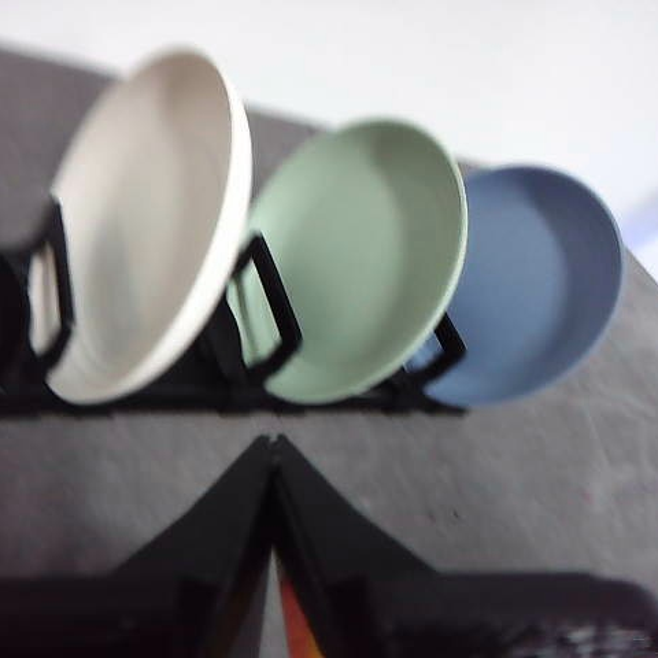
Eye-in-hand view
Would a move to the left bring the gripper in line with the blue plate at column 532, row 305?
no
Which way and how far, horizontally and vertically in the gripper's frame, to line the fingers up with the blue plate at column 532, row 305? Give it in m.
0.204 to the right, 0.082 down
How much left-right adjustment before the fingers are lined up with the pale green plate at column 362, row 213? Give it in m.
0.062 to the right
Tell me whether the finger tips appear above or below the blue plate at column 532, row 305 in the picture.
below
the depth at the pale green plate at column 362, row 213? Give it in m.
0.428
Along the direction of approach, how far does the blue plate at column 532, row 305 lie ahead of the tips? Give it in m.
0.361
